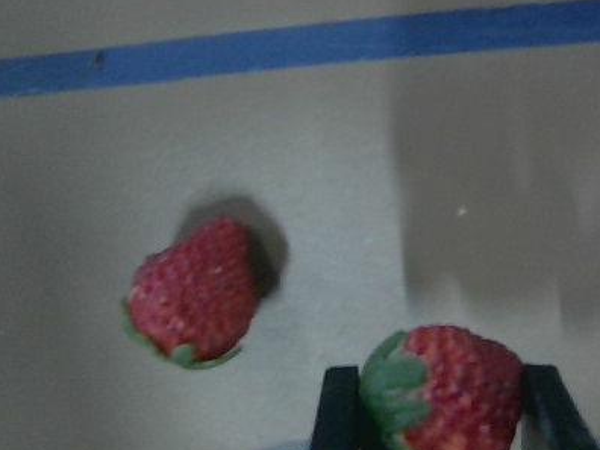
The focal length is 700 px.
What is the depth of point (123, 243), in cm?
19.0
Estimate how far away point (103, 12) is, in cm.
17.5
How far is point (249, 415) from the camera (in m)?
0.196
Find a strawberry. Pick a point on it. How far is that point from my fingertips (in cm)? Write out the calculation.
Where the fingertips would meet: pixel (440, 410), depth ≈ 16.0 cm
Strawberry: pixel (440, 390), depth ≈ 13.1 cm
Ahead = object depth − fingertip depth = 13.1 − 16.0 = -2.9 cm
Right of the fingertips ≈ -0.2 cm
Down from the fingertips ≈ -1.4 cm
Total distance = √(ahead² + right² + down²) = √((-2.9)² + (-0.2)² + (-1.4)²) = 3.2 cm
